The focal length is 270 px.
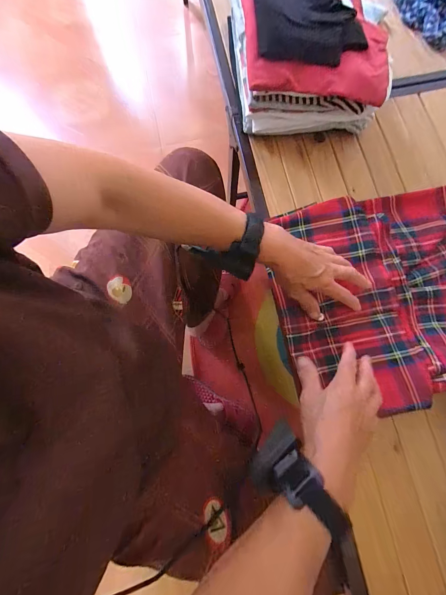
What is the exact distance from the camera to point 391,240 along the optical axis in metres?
0.43

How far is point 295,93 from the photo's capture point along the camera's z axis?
384 mm

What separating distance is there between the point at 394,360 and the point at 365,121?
40.0cm

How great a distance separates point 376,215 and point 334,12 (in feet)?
1.03

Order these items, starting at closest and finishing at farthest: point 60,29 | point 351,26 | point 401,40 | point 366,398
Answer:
point 366,398 → point 351,26 → point 401,40 → point 60,29

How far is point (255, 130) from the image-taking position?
0.46 meters

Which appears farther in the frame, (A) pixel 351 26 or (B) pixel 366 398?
(A) pixel 351 26

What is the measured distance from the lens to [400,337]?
413mm

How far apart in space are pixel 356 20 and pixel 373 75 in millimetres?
101

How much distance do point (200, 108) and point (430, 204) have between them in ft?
4.11

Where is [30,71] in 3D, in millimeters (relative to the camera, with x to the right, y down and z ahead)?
(-804, -951, 1030)

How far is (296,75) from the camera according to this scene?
366mm

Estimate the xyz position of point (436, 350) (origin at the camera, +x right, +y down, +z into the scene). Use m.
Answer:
(0.318, 0.073, 0.417)

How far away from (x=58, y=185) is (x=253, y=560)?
13.77 inches

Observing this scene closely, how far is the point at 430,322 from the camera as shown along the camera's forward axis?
1.406ft

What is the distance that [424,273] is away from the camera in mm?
434

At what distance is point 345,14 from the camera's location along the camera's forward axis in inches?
14.96

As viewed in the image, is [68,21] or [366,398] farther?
[68,21]

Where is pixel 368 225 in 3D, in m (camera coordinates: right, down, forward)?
(0.234, -0.122, 0.429)

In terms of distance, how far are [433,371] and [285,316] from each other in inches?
8.33

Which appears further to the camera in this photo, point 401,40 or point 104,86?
point 104,86

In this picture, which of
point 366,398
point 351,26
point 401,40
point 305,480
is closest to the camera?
point 305,480

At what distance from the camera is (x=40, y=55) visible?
1.03 m
